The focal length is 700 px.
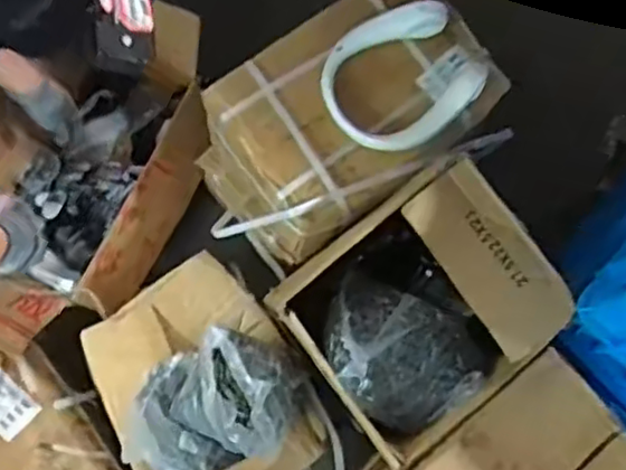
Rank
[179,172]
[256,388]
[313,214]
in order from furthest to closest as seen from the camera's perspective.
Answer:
1. [179,172]
2. [313,214]
3. [256,388]

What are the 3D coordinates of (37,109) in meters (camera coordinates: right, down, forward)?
(-0.355, -0.162, 0.904)

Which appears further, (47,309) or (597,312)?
(47,309)

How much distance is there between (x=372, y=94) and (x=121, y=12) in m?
0.43

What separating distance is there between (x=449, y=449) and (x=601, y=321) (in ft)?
0.73

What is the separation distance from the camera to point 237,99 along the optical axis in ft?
2.89

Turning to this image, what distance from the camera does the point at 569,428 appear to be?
804mm

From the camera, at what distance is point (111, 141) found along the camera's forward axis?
1.15m

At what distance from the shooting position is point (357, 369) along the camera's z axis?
0.79m

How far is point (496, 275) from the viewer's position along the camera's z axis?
2.606ft

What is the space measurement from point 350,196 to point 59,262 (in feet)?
1.59

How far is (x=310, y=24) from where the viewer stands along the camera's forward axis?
0.89 meters

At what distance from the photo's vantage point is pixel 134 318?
98.0 cm

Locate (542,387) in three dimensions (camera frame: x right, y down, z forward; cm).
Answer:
(26.1, 17.3, 80.4)

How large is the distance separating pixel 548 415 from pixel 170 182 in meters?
0.61

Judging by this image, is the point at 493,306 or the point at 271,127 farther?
the point at 271,127

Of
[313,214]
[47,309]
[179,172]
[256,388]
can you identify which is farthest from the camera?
[179,172]

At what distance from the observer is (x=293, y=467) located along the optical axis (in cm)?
93.3

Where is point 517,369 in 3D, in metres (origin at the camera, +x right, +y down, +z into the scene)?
(0.232, 0.153, 0.805)

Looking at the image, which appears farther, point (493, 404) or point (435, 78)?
point (435, 78)

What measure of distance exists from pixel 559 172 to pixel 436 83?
0.997ft

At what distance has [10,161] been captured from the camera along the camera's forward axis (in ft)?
3.47

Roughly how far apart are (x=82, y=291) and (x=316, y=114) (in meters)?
0.42
